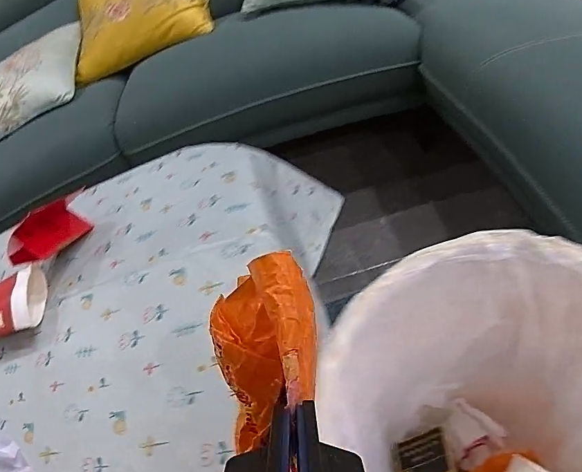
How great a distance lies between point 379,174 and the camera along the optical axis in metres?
1.098

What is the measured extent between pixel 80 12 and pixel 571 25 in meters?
1.330

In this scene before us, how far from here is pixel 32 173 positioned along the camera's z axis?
85.7 centimetres

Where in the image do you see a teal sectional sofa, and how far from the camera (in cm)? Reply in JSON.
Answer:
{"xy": [292, 55], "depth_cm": 85.8}

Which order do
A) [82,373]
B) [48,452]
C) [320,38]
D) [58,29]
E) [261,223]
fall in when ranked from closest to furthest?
1. [48,452]
2. [82,373]
3. [261,223]
4. [320,38]
5. [58,29]

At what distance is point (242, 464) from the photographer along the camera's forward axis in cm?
8.8

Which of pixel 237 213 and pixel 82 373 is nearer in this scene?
pixel 82 373

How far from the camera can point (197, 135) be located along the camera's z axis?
88.6 centimetres

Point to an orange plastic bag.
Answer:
(271, 325)

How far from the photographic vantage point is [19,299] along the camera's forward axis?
1.121 feet

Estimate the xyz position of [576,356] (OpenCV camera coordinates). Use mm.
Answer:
(235, 88, 285)

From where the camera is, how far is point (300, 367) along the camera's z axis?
116 mm

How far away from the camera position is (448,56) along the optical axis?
75.2cm

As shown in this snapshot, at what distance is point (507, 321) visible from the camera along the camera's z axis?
0.310 metres

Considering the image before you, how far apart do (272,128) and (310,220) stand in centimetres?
45.3

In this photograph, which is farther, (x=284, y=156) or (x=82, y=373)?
(x=284, y=156)

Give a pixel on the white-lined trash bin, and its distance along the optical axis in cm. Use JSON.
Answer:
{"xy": [520, 332], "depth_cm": 31.3}

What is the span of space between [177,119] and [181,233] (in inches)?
21.35

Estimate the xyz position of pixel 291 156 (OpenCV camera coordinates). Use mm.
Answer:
(0, -231, 1231)

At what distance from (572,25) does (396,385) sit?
85.6 cm
